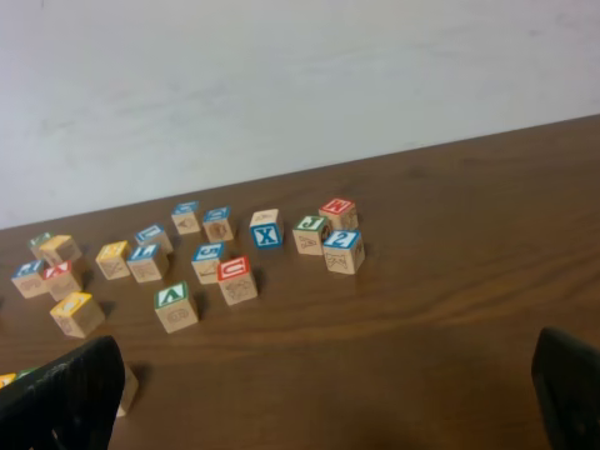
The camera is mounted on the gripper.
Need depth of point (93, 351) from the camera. Point (93, 351) sits about 8.6cm away.
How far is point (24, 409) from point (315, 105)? Best guess: 55.2cm.
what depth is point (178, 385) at Estimated at 32.2cm.
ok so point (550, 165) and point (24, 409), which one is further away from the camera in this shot Farther: point (550, 165)
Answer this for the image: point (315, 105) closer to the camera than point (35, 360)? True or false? False.
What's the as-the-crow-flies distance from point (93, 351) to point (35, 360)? Around 38.0cm.
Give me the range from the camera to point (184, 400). Looks like 30.7cm.
